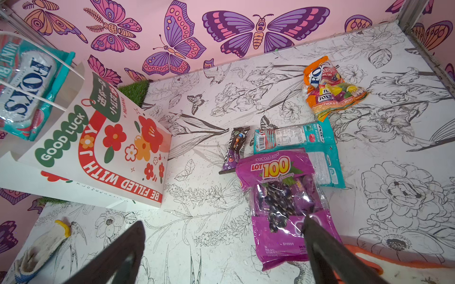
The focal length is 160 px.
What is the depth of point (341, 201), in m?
0.29
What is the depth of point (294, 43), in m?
0.55
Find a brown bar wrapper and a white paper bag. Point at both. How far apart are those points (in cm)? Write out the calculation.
Brown bar wrapper: pixel (235, 148), depth ~ 38.7 cm
White paper bag: pixel (98, 148), depth ~ 26.6 cm
Gap across the image ~ 23.7 cm
Depth gap = 38.7 - 26.6 = 12.1 cm
Straight-line distance = sqrt(gap across the image**2 + depth gap**2) = sqrt(23.7**2 + 12.1**2) = 26.6 cm
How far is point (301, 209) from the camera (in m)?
0.24
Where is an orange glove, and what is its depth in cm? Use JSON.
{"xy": [394, 265], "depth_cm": 21.9}
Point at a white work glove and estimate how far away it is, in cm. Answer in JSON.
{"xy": [41, 248], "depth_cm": 45.3}
